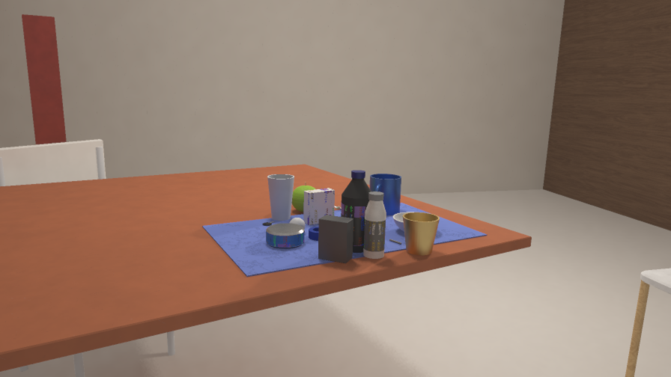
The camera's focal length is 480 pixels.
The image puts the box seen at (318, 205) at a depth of 4.0 feet.
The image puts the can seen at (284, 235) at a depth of 3.4 feet.
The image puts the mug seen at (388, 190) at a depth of 4.3 feet.
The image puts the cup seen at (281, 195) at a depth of 4.0 feet.
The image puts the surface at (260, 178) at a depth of 5.9 feet.
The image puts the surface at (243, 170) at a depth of 6.5 feet.
